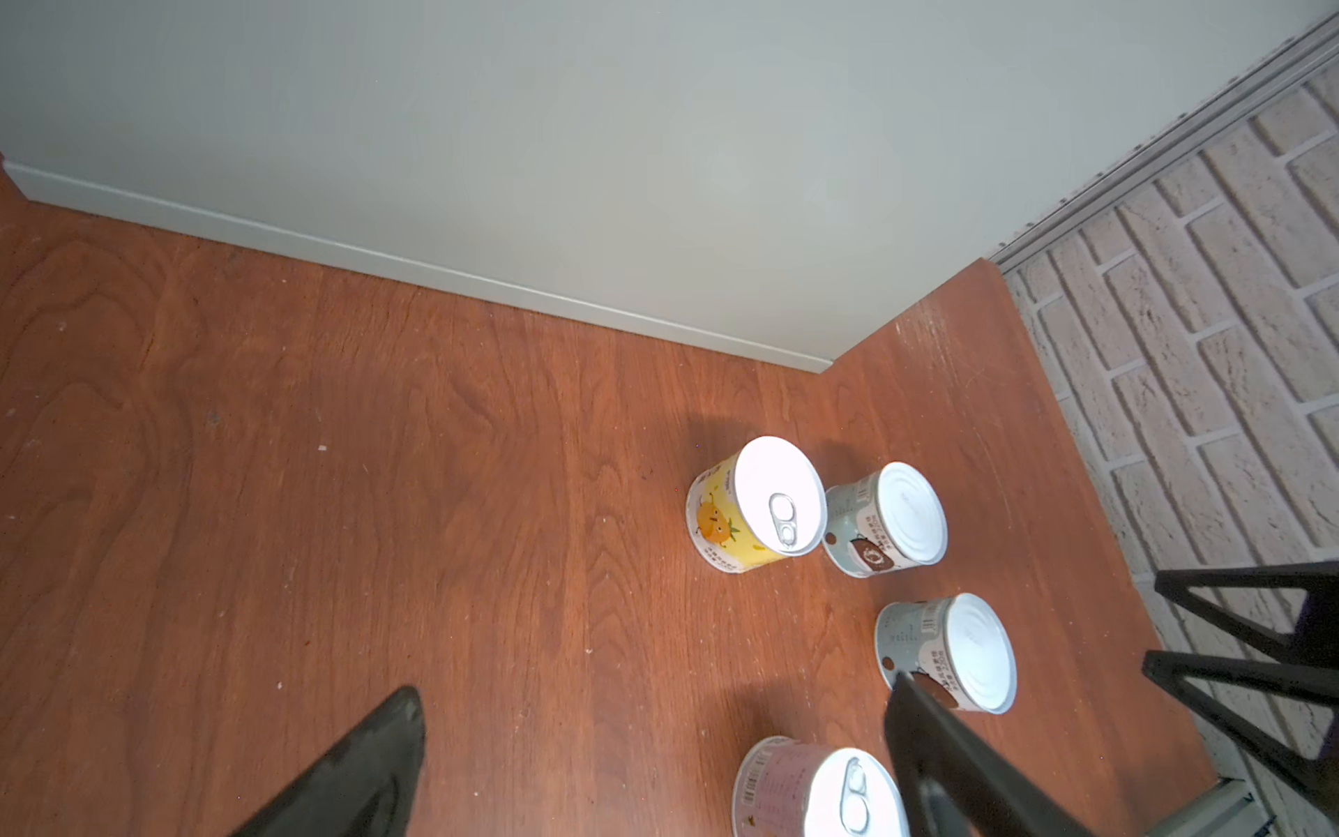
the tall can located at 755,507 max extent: 9.5 centimetres
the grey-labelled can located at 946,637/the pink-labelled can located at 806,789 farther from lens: The grey-labelled can
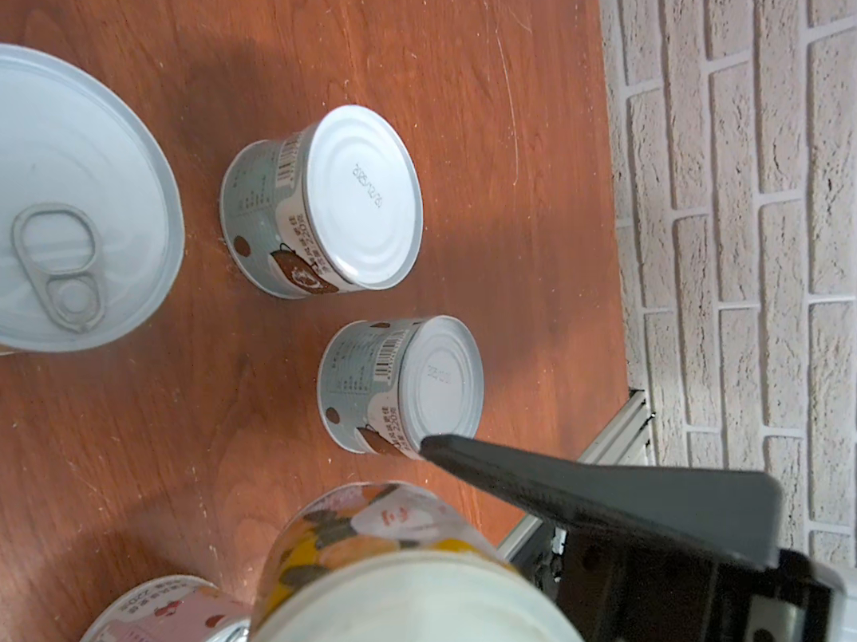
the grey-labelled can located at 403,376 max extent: 9.4 centimetres
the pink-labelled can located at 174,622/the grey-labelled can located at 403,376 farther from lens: The grey-labelled can
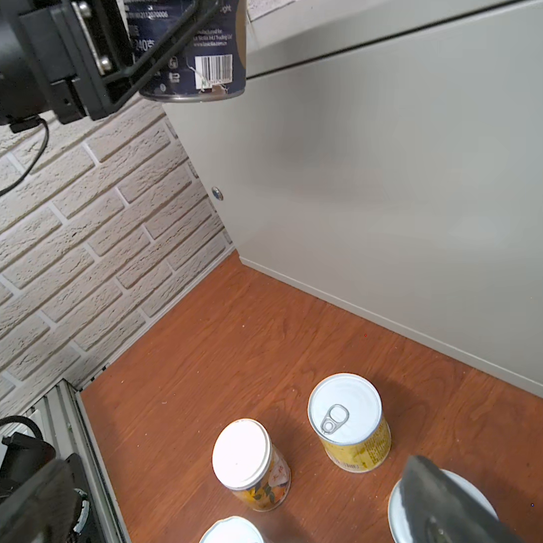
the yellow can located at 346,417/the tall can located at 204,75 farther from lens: The yellow can
